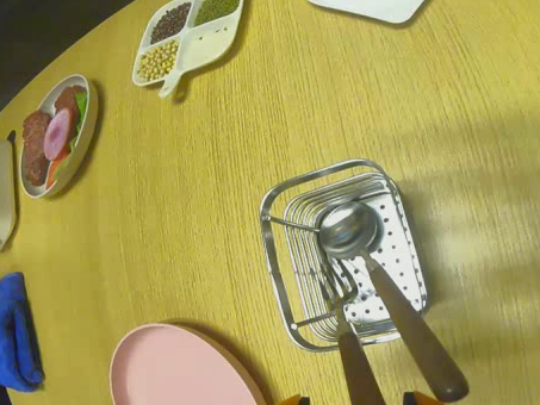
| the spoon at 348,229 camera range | 10.7 inches. |
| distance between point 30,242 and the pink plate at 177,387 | 15.4 inches. |
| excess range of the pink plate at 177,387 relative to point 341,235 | 2.9 inches. |
